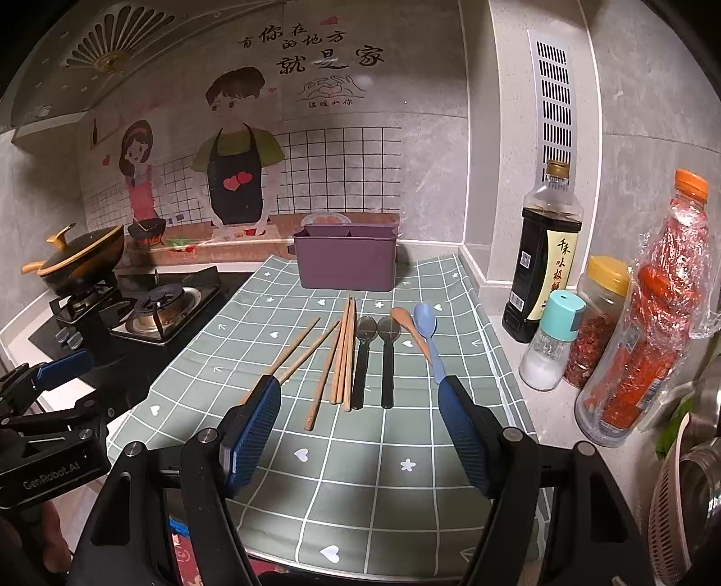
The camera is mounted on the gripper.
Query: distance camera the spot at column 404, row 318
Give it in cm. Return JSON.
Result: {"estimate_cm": 42.0}
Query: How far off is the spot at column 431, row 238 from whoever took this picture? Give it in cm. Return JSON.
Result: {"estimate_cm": 60.0}
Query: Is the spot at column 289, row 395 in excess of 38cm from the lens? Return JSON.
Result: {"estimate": false}
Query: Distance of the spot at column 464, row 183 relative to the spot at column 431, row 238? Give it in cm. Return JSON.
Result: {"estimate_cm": 14.9}
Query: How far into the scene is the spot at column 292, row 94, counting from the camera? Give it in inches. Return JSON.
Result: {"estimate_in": 18.3}
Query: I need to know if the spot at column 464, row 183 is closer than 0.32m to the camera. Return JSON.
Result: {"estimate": false}
